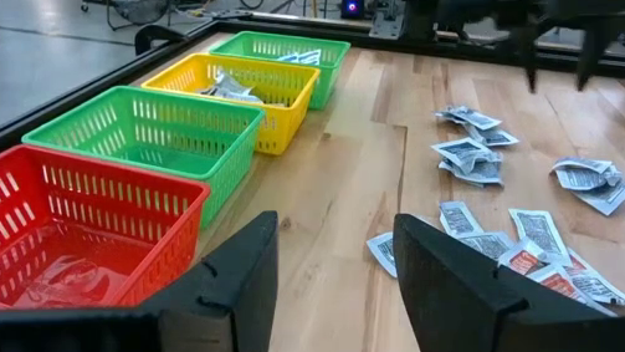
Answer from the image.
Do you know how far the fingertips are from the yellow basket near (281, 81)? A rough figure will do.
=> 37cm
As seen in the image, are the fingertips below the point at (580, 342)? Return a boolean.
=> false
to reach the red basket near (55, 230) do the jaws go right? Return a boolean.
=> false
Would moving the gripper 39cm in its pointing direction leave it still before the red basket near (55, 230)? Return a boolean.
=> false
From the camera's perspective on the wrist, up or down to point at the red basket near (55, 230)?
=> down
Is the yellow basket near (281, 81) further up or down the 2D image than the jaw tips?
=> up
